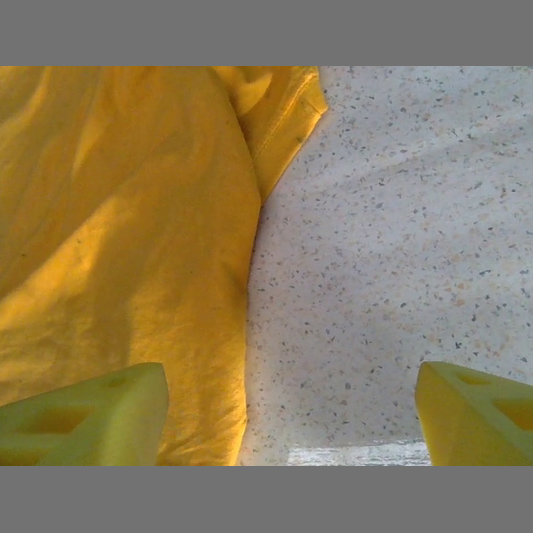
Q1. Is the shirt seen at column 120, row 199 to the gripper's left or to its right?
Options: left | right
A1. left

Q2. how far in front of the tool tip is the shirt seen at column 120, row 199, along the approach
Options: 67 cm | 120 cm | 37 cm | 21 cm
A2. 21 cm

